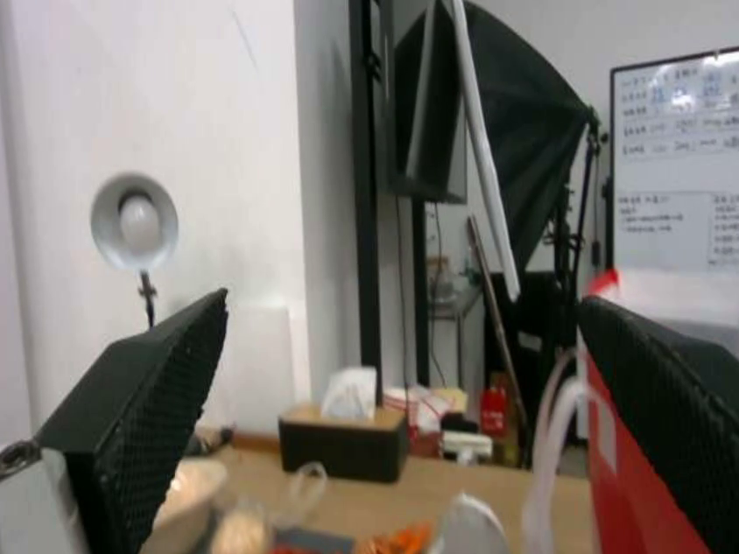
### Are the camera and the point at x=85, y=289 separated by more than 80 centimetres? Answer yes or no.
yes

